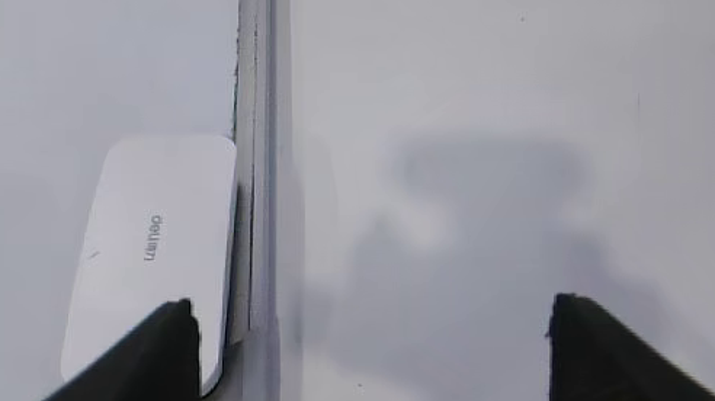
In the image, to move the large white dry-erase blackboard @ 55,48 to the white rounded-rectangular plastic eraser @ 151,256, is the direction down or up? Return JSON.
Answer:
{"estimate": "down"}
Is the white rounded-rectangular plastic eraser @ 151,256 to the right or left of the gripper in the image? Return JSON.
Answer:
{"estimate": "left"}
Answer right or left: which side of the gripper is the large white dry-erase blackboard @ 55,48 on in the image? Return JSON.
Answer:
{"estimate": "left"}
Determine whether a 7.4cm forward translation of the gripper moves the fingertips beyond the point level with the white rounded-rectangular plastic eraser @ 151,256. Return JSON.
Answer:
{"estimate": false}
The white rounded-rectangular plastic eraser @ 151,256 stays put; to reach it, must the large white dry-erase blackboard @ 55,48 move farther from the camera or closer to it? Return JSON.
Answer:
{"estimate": "closer"}
